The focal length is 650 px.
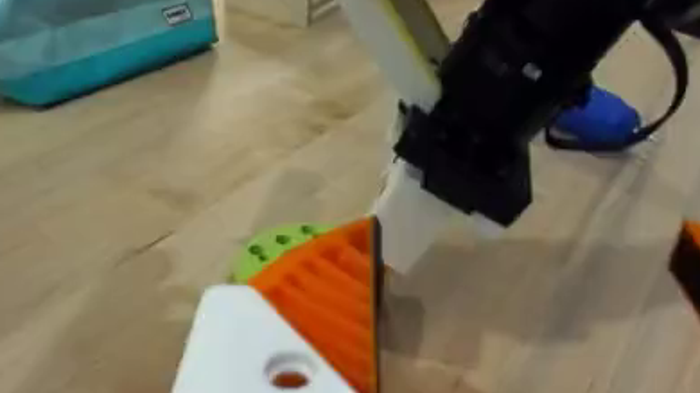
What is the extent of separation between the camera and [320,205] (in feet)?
1.549

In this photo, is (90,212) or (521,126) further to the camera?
(90,212)

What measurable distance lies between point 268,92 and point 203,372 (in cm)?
52.2

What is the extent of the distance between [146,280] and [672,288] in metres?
0.341

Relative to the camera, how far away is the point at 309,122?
1.870 feet

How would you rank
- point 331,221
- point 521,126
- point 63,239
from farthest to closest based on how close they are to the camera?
point 331,221 → point 63,239 → point 521,126

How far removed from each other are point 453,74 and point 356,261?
0.149 metres

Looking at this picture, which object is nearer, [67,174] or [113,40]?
[67,174]

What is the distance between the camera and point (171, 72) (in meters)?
0.623

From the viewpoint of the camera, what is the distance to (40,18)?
0.523 meters

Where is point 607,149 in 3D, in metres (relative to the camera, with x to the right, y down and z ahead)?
(0.233, -0.042, 0.584)

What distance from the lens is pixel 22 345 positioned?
346 millimetres

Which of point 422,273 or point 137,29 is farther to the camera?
point 137,29

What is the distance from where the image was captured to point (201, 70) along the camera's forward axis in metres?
0.632

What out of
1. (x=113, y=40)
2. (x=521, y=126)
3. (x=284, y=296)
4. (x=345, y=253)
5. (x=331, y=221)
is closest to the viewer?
(x=284, y=296)

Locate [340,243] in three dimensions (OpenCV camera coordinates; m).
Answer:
(-0.002, 0.011, 0.156)

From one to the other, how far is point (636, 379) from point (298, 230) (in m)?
0.218

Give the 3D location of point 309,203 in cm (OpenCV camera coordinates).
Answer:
(-2.9, 0.5, 47.3)

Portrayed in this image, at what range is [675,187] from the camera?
54.3 centimetres

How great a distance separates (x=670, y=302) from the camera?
42.0 cm

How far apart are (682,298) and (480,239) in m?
0.138

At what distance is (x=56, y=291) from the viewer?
379mm

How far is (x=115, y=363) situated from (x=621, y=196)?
395 millimetres
